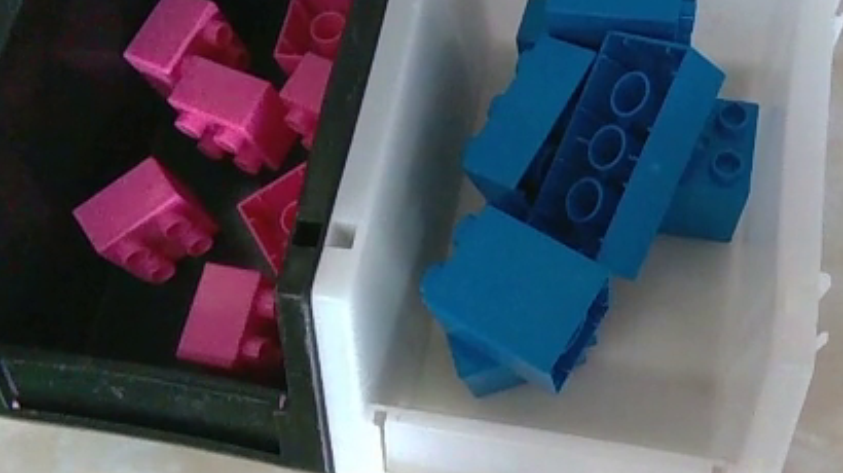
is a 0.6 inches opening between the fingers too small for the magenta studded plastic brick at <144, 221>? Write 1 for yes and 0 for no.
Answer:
1
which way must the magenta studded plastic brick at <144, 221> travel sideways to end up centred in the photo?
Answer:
right
